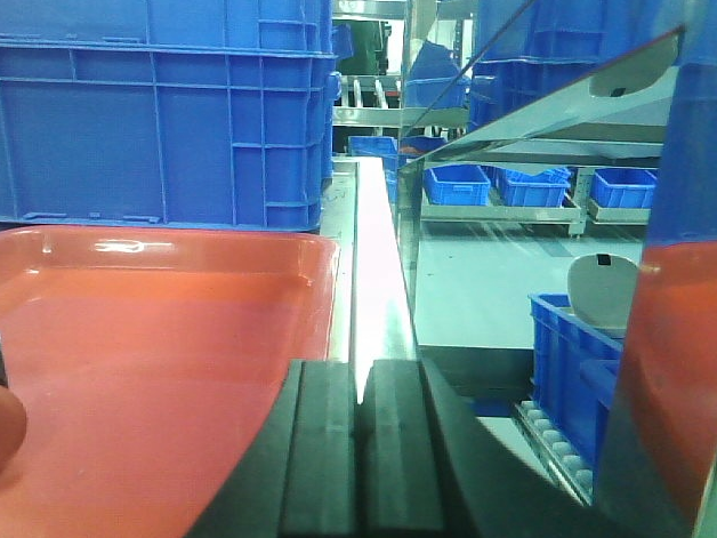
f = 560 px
camera depth of pixel (2,154) (centimetres) = 51.3
pixel (204,316) vs pixel (694,282) nearer camera = pixel (694,282)
pixel (299,227) compared to pixel (499,462), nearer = pixel (499,462)
pixel (192,487) depth value (centimetres) = 22.9
lens-to-pixel (66,283) distance (centimetres) = 41.3
